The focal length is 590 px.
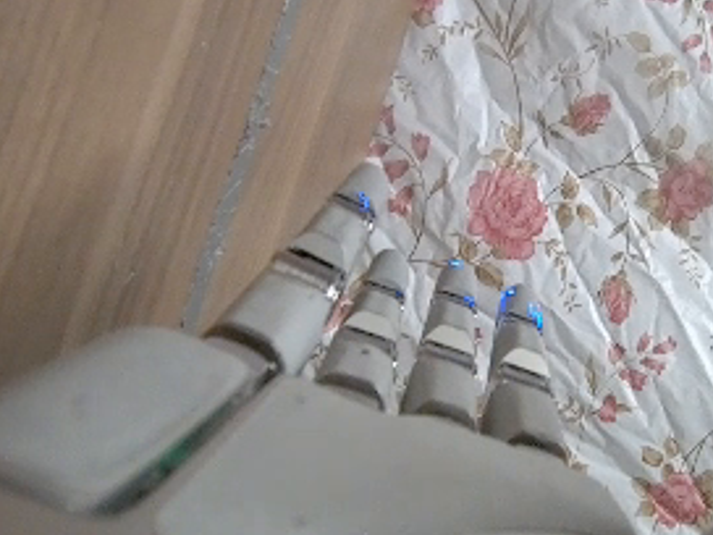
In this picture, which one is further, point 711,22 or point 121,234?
point 711,22

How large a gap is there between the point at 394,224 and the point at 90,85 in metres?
0.37

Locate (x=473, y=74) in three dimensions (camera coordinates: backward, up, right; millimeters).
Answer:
(-542, 167, 111)

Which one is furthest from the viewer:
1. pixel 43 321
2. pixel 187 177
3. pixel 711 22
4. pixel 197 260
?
pixel 711 22

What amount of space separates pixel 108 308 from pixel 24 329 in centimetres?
4.0

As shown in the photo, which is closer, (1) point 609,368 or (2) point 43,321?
(2) point 43,321

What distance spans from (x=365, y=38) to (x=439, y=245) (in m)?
0.18

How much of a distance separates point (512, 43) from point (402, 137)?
0.13 metres

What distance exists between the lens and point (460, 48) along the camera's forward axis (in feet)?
1.79

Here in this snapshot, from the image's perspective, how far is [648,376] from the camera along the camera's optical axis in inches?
19.65

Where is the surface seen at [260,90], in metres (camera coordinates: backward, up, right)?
(-0.301, 0.078, -0.041)

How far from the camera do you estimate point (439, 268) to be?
0.54 metres

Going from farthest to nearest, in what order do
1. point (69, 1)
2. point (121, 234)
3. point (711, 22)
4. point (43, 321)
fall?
point (711, 22) > point (121, 234) > point (43, 321) > point (69, 1)

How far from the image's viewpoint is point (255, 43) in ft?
0.92

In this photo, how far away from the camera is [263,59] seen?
0.29m

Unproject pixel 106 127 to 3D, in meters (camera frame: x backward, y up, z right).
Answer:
(-0.207, 0.040, -0.073)

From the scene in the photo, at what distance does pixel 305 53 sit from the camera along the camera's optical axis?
340 millimetres

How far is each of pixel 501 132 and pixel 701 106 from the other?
0.618 ft

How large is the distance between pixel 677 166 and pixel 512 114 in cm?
16.3

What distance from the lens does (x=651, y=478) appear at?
0.50 metres

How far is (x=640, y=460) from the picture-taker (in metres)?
0.50

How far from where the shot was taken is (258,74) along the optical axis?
0.966 ft

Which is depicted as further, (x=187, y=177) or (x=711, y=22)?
(x=711, y=22)
